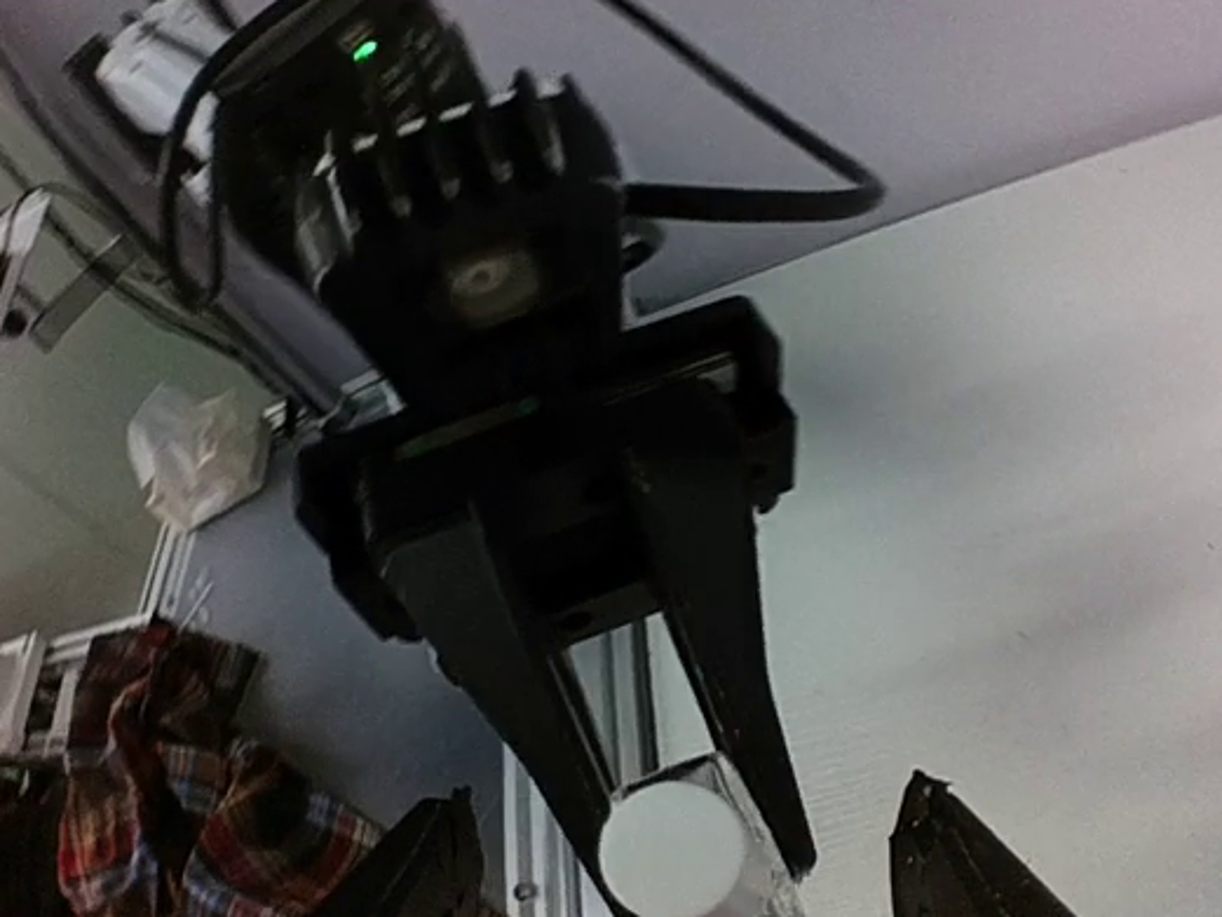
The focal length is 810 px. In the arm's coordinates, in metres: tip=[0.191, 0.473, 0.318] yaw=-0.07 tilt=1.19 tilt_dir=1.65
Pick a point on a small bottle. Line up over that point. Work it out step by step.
Small bottle: at (688, 854)
Where the gripper would land: (742, 844)
Error right in the picture ~ -0.008 m
Error up in the picture ~ -0.001 m
Picture right, in the arm's axes = (cos(yaw), sin(yaw)) = (cos(-0.07), sin(-0.07)) = (0.998, -0.070)
Picture up, in the arm's axes = (-sin(yaw), cos(yaw)) = (0.070, 0.998)
Move = error right * picture right + error up * picture up = -0.008 * (0.998, -0.070) + (-0.001) * (0.070, 0.998) = (-0.008, 0.000) m
Goal = tip + move = (0.191, 0.473) + (-0.008, 0.000) = (0.183, 0.473) m
Distance to move = sqrt((-0.008)**2 + 0.000**2) = 0.008 m
Already lined up (within 0.02 m)? 0.008 < 0.02, so yes
